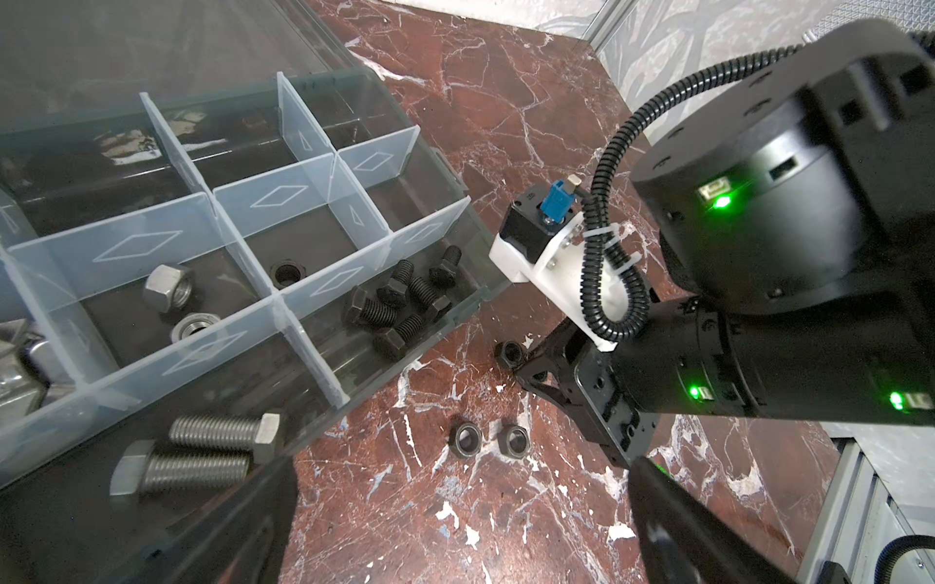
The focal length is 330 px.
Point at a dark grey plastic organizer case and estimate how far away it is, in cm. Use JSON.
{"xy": [300, 177], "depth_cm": 20.6}
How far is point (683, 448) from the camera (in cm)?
32.5
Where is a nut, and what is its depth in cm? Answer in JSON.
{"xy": [170, 282], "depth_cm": 17.5}
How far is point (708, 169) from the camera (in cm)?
9.7
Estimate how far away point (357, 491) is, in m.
0.199
